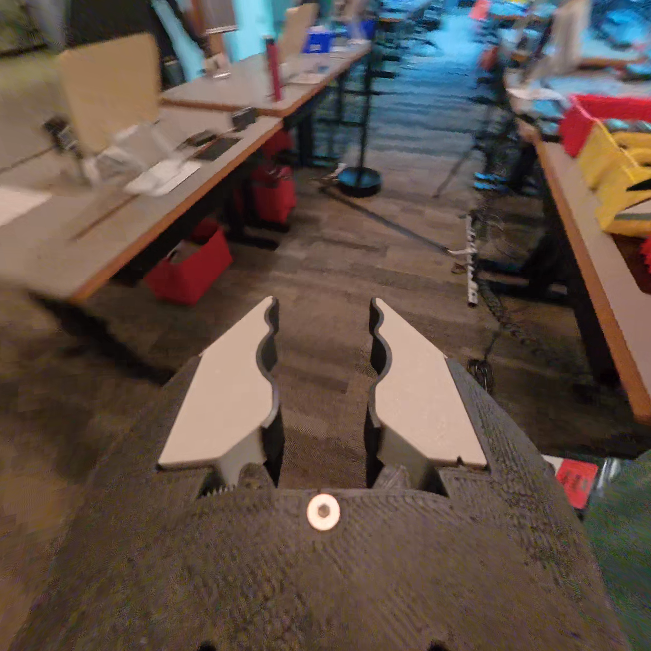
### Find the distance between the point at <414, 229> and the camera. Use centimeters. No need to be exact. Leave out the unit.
195

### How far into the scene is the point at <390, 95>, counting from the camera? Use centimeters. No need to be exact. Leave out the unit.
399

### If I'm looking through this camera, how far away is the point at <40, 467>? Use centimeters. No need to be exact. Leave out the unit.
105

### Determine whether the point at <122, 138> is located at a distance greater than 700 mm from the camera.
yes

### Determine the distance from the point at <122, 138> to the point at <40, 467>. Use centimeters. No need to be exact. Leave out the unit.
123

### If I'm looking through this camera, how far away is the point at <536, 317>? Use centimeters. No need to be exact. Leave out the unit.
145

